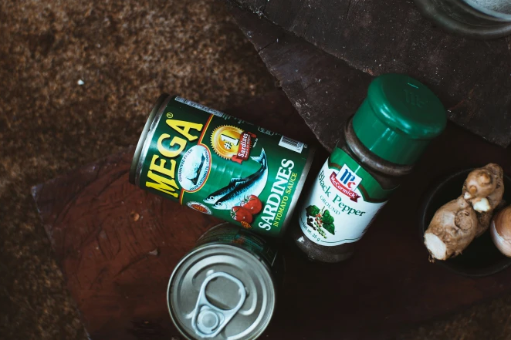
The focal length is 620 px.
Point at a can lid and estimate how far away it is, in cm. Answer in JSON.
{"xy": [221, 294], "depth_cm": 31.8}
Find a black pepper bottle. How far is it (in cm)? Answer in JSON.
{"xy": [367, 166], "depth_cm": 30.8}
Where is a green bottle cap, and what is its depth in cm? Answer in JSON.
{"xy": [399, 119], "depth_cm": 28.6}
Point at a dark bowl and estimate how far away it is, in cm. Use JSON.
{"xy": [482, 244], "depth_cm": 35.3}
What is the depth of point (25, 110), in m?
0.401
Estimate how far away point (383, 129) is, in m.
0.293
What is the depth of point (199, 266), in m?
0.318
